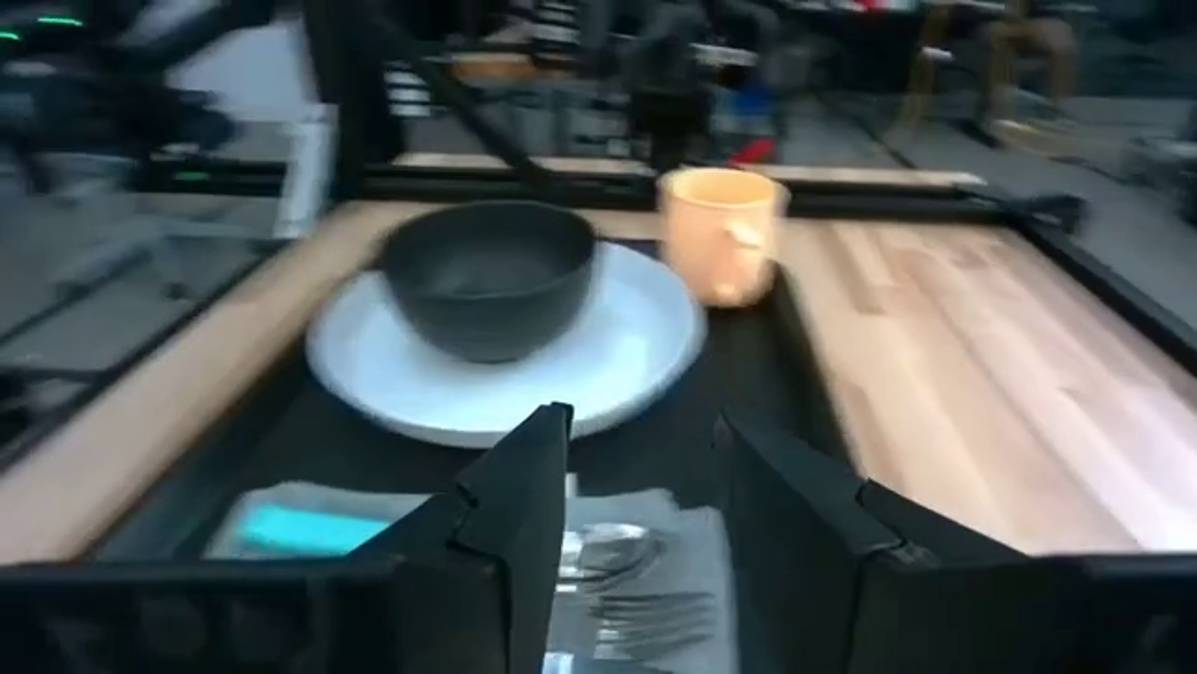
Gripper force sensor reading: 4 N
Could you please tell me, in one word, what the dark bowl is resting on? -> Plate
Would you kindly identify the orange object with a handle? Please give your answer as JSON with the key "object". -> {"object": "mug"}
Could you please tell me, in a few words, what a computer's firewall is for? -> Blocking unwanted network traffic
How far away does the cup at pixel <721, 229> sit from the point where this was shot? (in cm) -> The cup at pixel <721, 229> sits about 42.9 centimeters away.
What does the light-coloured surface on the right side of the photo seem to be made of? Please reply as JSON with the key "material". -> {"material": "wood"}
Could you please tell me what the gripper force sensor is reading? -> The gripper force sensor is reading 4 N.
